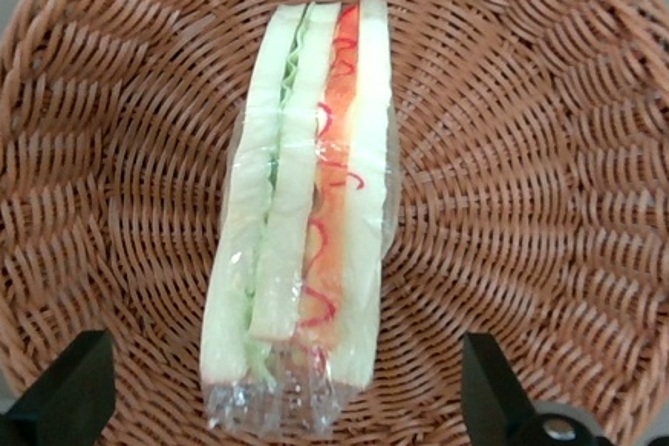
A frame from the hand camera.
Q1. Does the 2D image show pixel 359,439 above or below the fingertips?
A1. Below.

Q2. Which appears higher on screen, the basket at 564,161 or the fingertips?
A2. The basket at 564,161.

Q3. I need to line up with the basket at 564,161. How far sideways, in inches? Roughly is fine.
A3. Right by 5 in.

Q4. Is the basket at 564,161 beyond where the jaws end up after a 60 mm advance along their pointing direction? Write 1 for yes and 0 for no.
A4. 1

